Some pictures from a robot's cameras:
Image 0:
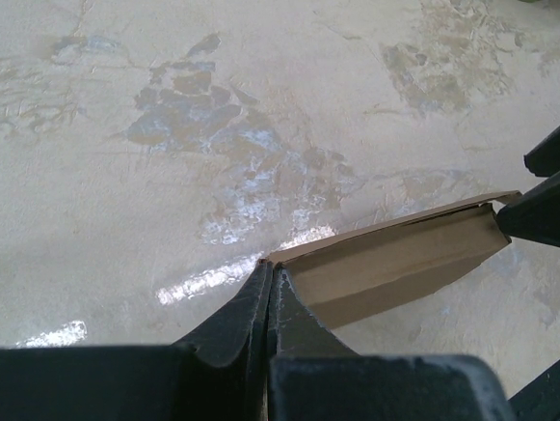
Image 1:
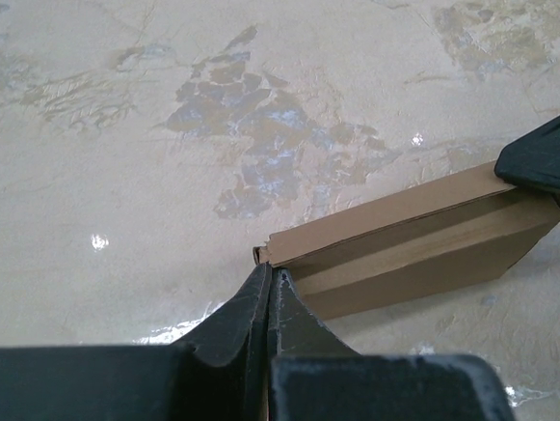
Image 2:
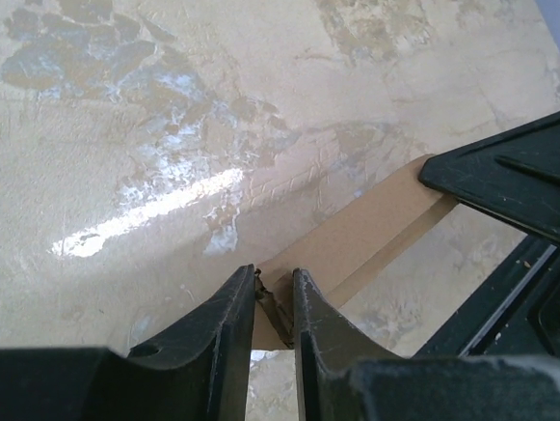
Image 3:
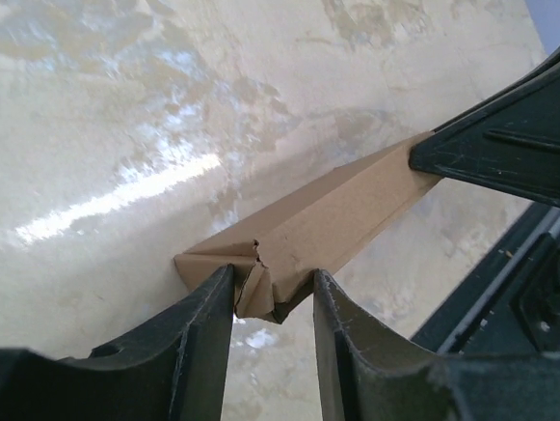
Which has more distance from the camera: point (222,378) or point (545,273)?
point (545,273)

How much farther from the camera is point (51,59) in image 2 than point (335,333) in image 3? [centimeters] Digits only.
12

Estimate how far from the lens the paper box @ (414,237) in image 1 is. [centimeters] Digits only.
16

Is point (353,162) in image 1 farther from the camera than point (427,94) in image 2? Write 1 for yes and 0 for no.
0

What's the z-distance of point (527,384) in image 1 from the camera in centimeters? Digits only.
20

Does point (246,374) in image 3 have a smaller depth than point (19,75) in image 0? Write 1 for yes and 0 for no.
1

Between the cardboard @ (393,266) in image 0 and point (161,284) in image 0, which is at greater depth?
point (161,284) in image 0

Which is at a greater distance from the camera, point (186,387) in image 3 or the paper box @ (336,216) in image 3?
paper box @ (336,216) in image 3

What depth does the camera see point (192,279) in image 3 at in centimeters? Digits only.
19

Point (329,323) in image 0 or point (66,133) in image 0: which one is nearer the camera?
point (329,323) in image 0

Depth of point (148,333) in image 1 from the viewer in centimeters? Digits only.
23

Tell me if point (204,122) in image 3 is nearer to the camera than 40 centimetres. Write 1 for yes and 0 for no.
1

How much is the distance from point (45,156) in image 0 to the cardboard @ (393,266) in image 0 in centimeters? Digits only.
22

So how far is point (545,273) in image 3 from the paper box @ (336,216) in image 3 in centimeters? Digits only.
34

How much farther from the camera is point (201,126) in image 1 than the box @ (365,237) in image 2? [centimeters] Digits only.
12

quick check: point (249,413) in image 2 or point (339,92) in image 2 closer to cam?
point (249,413) in image 2

